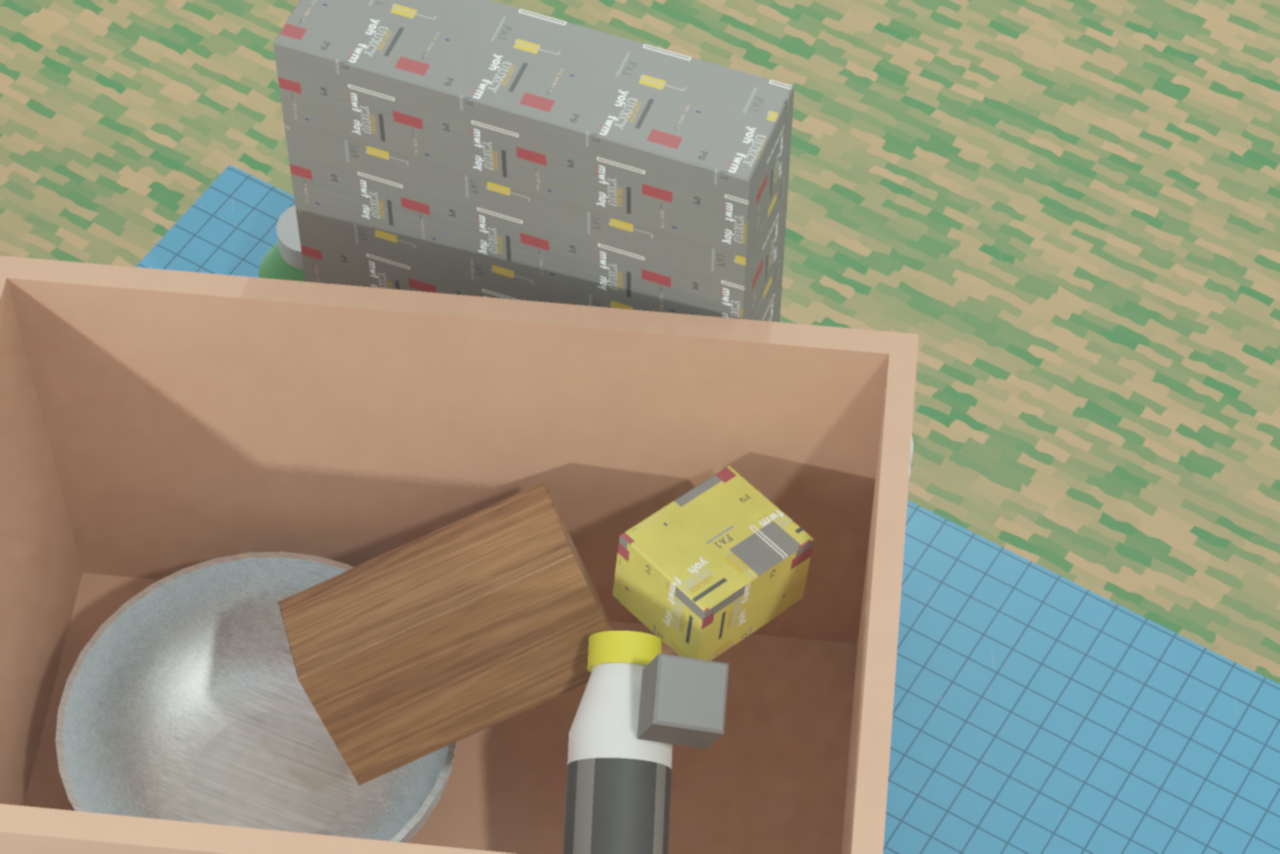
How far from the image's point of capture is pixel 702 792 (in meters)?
1.371

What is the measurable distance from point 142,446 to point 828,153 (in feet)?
3.714

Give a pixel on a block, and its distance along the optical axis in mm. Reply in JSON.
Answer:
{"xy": [446, 634], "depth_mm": 1273}

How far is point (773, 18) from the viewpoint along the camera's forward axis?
2.484m

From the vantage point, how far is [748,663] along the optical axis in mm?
1410

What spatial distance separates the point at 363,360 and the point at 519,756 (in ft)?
0.685

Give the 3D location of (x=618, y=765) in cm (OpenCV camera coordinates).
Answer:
(-0.9, 13.5, 124.7)

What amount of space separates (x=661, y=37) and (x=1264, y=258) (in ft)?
1.655

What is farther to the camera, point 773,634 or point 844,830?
point 773,634

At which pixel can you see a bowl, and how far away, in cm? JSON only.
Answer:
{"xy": [222, 714], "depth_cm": 138.8}

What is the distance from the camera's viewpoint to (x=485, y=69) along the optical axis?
1216mm

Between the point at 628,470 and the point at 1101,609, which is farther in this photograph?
the point at 1101,609

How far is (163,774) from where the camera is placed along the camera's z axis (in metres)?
1.369

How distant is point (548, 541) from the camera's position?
127.8 cm

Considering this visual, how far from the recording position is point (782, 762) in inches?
54.33

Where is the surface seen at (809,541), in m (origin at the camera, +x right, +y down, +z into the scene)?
(0.069, 0.047, 1.271)

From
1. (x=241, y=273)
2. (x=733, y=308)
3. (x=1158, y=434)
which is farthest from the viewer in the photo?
(x=1158, y=434)

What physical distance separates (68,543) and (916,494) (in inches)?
36.44

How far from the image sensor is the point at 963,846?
4.458 feet
